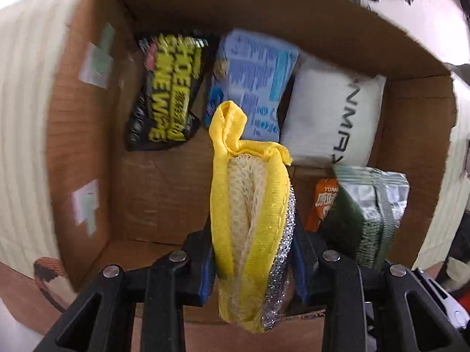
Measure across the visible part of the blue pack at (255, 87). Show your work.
Real size ~ 6.3 cm
Opposite edges: (211, 77), (282, 93)
Size in the image = sqrt((282 - 211)**2 + (93 - 77)**2) = 73 px
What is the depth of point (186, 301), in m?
0.060
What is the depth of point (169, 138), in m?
0.191
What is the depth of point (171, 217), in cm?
22.2
